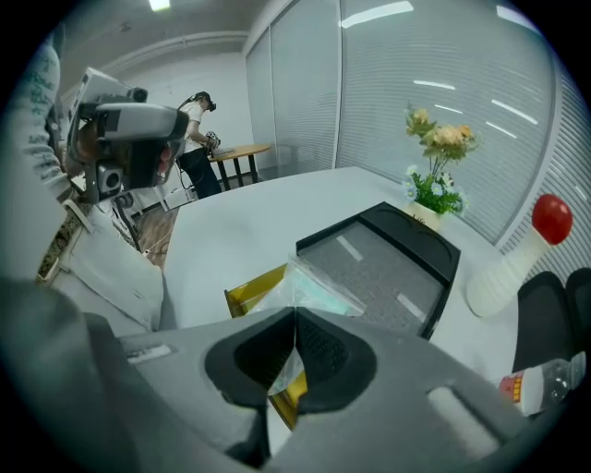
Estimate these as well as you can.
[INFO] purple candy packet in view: No
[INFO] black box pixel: column 388, row 259
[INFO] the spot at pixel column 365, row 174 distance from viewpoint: 723 millimeters
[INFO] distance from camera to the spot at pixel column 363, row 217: 255 millimeters
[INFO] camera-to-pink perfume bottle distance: Pink perfume bottle not visible
